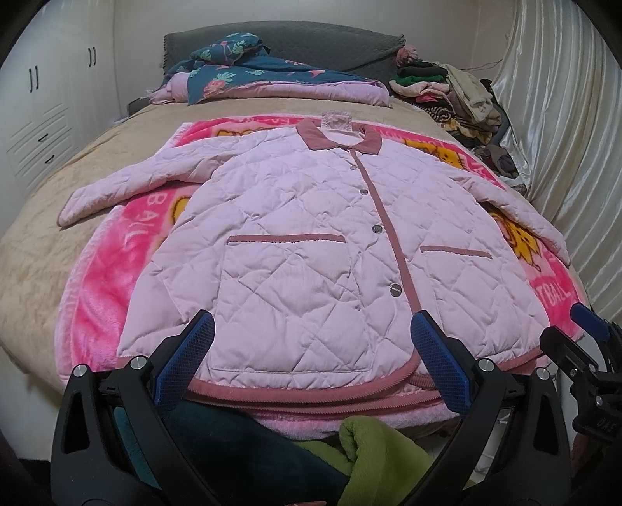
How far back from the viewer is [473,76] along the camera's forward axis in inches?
52.68

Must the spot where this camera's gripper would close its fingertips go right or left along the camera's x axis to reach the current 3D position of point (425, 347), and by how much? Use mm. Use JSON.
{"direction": "right", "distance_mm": 52}

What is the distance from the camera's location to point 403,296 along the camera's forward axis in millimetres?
247

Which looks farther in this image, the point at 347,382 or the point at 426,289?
the point at 426,289

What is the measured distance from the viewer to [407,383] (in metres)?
0.20

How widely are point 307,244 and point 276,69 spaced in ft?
4.82

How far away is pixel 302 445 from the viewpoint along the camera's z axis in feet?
0.53

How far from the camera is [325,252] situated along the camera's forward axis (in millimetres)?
277

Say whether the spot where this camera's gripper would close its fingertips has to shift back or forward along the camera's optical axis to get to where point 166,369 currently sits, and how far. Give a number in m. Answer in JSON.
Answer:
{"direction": "back", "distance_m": 0.067}

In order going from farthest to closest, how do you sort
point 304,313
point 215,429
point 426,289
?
point 426,289 > point 304,313 > point 215,429

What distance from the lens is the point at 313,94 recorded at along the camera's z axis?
1154mm

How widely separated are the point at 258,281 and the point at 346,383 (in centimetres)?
13.4

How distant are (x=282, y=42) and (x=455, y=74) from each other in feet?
4.83

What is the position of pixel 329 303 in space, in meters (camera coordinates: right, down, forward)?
(0.019, 0.056, 0.234)

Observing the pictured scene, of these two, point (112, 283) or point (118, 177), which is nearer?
point (112, 283)

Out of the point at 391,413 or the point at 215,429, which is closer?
the point at 215,429

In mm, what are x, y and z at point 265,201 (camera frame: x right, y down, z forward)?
(-67, -68, 344)

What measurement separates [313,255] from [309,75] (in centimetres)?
139.9

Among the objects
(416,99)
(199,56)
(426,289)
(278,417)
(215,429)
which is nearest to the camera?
(215,429)

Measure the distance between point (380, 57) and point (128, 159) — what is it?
6.902ft

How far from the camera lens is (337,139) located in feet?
1.92

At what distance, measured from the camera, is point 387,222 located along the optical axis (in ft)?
1.09

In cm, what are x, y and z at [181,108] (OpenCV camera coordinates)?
(-74.5, -79.8, 105.5)

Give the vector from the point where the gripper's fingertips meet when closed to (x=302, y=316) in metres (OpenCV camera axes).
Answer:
(-0.008, 0.031, 0.089)

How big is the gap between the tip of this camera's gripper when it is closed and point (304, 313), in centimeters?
9.6

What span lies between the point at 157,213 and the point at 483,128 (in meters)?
2.19

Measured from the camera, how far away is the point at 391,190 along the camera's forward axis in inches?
15.89
